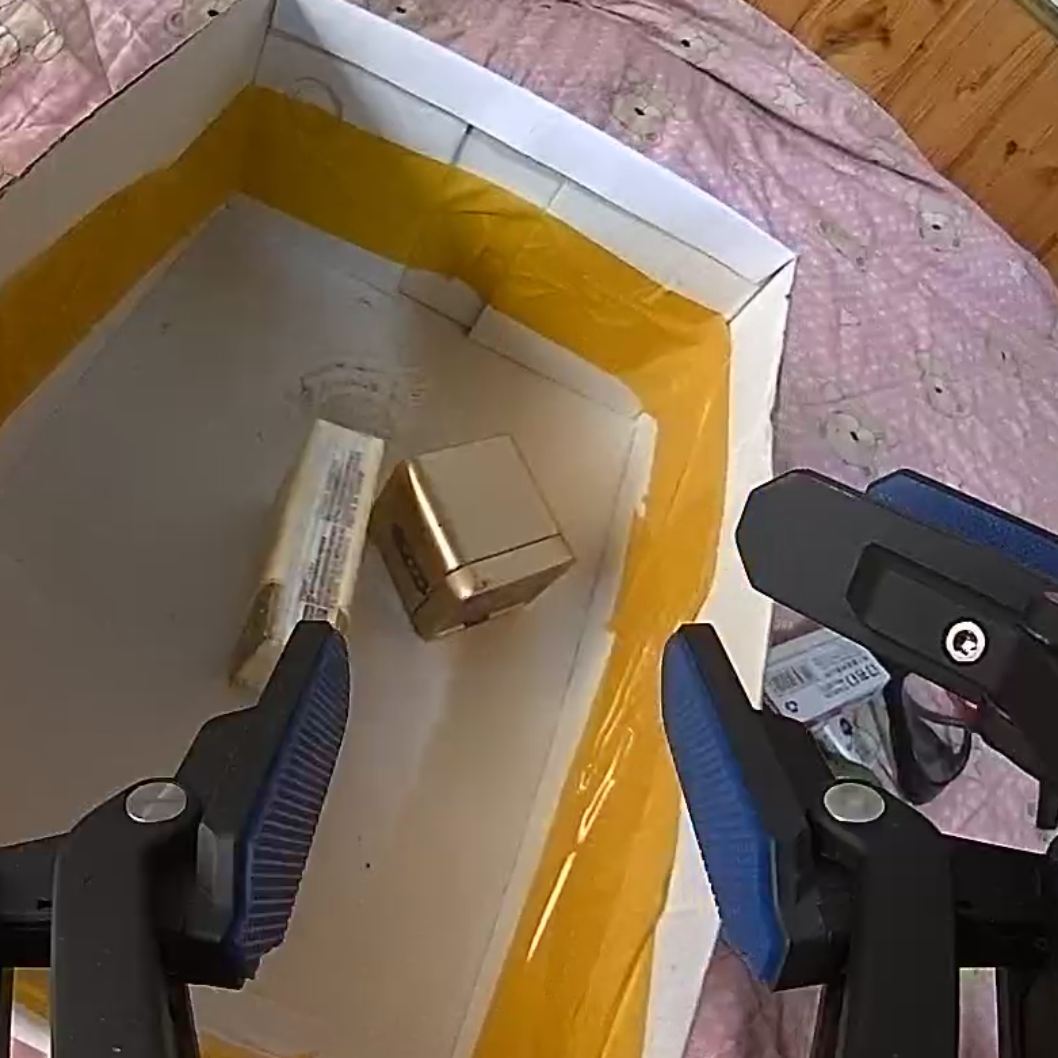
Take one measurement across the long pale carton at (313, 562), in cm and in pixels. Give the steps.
True size ~ 2.6 cm
Edge pixels: (269, 550), (356, 575)
Size in pixels = sqrt((356 - 269)**2 + (575 - 550)**2) = 91 px
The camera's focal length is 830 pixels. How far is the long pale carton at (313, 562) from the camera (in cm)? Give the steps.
Distance = focal length * true size / size in pixels = 830 * 2.6 / 91 = 23.7 cm
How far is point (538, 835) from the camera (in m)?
0.266
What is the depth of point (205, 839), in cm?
7.4
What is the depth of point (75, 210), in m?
0.216
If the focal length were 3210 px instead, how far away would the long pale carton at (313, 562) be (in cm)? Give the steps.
Distance = focal length * true size / size in pixels = 3210 * 2.6 / 91 = 91.7 cm
